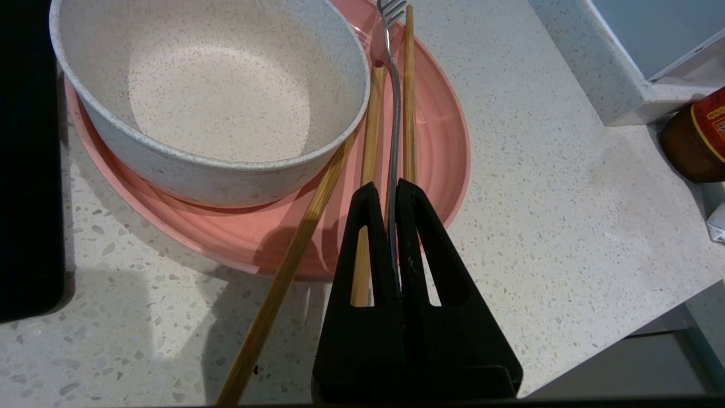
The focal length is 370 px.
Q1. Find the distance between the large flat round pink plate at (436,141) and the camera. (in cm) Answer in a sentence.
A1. The z-distance from the camera to the large flat round pink plate at (436,141) is 23.5 centimeters.

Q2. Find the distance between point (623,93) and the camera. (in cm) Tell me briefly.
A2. The z-distance from the camera to point (623,93) is 33.7 centimeters.

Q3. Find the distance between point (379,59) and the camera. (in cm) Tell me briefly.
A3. The z-distance from the camera to point (379,59) is 24.7 centimeters.

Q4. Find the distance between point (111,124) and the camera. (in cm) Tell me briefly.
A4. The z-distance from the camera to point (111,124) is 11.6 centimeters.

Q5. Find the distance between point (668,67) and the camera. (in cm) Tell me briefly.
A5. The z-distance from the camera to point (668,67) is 32.6 centimeters.

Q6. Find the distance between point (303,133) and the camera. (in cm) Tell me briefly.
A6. The z-distance from the camera to point (303,133) is 20.4 centimeters.

